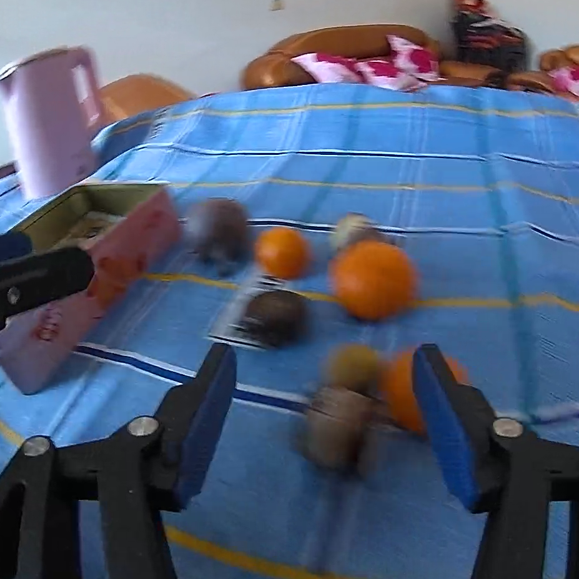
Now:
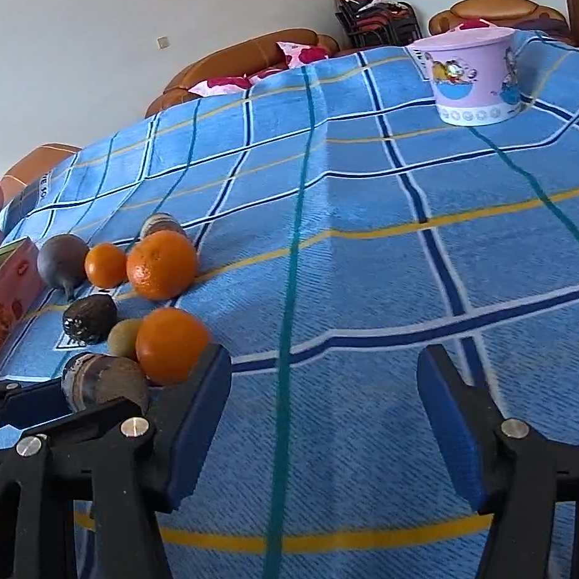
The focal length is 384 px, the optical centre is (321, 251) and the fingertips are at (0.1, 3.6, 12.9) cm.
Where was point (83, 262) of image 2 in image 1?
[250, 238]
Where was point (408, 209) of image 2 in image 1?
out of view
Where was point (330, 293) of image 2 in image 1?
[563, 364]
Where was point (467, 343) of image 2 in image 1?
out of view
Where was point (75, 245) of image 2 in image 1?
[242, 215]
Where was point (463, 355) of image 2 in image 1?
out of view
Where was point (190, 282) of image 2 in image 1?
[405, 308]
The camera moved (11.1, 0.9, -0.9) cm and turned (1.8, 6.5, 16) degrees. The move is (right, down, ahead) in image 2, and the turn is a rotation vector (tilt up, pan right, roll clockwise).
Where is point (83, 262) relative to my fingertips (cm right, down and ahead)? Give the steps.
Match in image 1: (250, 238)
Lens distortion: too large to triangulate
Depth ≈ 27.0 cm
Right of the camera ≈ -19.4 cm
Down from the camera ≈ 0.8 cm
Offset = (right, down, depth) - fingertips = (-19.4, 0.8, 27.0) - (0.1, 3.6, 12.9) = (-19.5, -2.8, 14.1) cm
Between the fingers? no
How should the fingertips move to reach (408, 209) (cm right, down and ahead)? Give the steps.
Match in image 1: out of view, so can't triangulate
Depth ≈ 22.5 cm
Right of the camera = (x - centre x) * depth / focal length = (408 - 321) * 22.5 / 384 = 5.1 cm
Down from the camera = (y - centre y) * depth / focal length = (209 - 251) * 22.5 / 384 = -2.5 cm
Offset = (right, down, depth) - fingertips = (5.1, -2.5, 22.5) - (0.1, 3.6, 12.9) = (5.0, -6.1, 9.6) cm
Between the fingers? no
